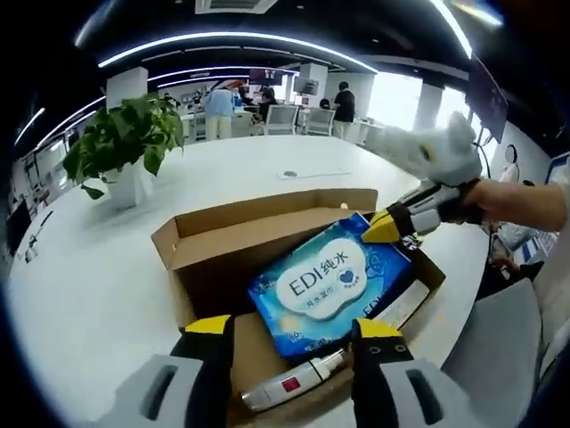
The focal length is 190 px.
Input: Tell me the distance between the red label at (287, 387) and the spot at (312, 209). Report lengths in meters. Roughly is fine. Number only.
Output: 0.32
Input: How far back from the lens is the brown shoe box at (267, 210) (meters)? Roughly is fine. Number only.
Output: 0.35
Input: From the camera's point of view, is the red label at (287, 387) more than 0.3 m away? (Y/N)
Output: N
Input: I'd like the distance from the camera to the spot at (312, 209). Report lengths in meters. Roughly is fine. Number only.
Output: 0.38
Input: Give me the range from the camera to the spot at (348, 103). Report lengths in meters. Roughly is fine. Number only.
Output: 2.71
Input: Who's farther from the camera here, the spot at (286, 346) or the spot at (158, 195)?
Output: spot at (158, 195)
